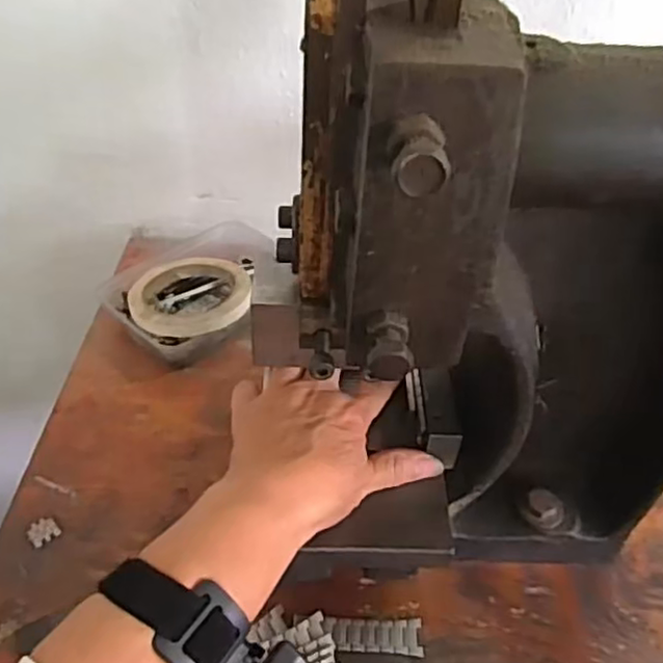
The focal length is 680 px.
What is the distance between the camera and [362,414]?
38.8cm

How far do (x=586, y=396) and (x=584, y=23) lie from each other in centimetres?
33.7

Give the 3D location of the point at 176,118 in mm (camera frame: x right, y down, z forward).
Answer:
(-145, -198, 638)

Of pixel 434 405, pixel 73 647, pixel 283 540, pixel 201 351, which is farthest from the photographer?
pixel 201 351

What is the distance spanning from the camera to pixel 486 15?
24.8 cm

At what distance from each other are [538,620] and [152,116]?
528 mm

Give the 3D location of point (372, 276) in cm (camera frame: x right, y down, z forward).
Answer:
(1.7, -2.2, 27.5)

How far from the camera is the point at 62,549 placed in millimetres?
460

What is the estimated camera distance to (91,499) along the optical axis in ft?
1.605

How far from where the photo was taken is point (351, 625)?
1.406ft

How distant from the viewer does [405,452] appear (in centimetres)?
40.0

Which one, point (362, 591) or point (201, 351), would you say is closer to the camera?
point (362, 591)

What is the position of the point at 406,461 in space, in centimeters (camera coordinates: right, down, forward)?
(4.4, 7.6, 39.9)

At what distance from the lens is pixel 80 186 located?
0.688 metres

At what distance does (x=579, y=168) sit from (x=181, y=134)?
0.449 m

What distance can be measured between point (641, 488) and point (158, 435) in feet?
1.135

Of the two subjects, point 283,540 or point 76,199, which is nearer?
point 283,540

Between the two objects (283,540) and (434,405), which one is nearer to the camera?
(283,540)

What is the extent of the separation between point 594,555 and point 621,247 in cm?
21.8

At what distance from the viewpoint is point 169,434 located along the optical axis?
1.749 feet

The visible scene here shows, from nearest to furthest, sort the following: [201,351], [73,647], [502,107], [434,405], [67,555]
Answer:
[502,107] → [73,647] → [434,405] → [67,555] → [201,351]

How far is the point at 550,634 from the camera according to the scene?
430mm

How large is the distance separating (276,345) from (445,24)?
19.5cm
